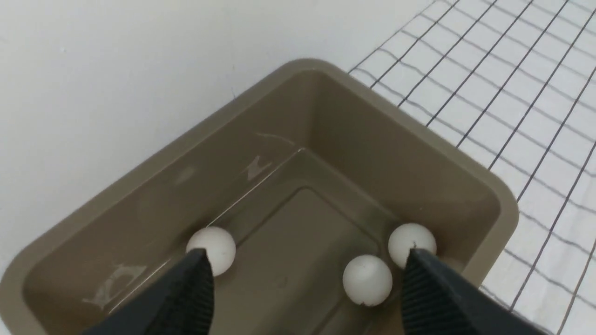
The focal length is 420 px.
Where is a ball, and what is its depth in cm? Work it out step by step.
Location: (367, 278)
Endpoints: (367, 254), (367, 306)
Size in the image = 306 - 254 = 52 px
Actual size ≈ 4.0 cm
Distance from the camera = focal length · actual size / size in the image = 420 · 4.0 / 52 = 32.3 cm
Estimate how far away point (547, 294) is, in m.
0.375
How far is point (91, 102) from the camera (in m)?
0.234
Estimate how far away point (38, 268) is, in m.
0.260
